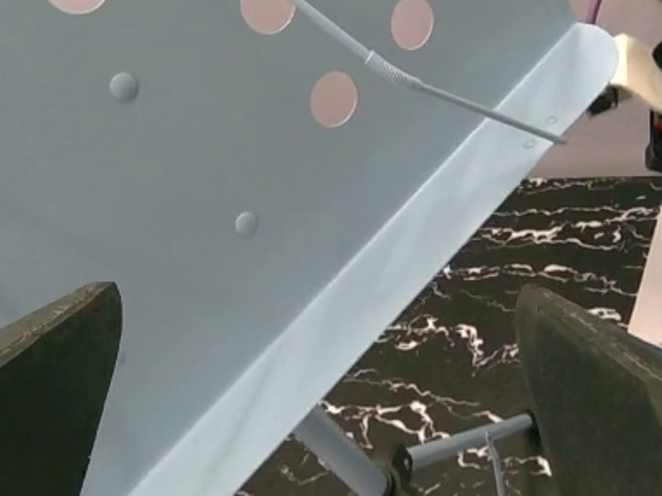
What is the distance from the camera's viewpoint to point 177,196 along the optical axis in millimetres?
219

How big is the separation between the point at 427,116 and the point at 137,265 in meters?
0.122

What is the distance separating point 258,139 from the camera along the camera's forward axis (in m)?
0.229

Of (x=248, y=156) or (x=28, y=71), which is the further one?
(x=248, y=156)

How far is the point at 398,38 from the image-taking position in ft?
0.807

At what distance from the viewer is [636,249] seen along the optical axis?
75.3 centimetres

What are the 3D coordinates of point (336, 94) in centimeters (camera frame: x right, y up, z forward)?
(0.2, 5.5, 23.9)

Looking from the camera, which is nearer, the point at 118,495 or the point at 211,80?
the point at 211,80

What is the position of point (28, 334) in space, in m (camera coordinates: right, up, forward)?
(-0.048, -0.014, 0.108)

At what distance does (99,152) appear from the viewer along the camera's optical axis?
0.668 feet

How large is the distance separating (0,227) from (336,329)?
115mm

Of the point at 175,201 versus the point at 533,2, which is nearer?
the point at 175,201

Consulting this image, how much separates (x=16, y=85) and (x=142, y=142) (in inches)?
1.56

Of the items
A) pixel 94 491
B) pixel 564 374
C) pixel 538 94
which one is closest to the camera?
pixel 564 374

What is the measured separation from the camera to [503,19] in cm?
27.1

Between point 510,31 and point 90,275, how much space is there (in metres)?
0.189

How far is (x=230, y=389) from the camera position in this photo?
0.252 m

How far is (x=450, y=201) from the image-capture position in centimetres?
26.0

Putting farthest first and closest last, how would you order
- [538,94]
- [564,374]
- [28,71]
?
[538,94] → [28,71] → [564,374]

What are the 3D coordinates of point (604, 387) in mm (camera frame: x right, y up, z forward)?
(42, -21, 105)

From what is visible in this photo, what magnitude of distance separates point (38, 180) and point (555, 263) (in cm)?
69.4

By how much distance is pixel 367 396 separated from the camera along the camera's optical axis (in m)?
0.803
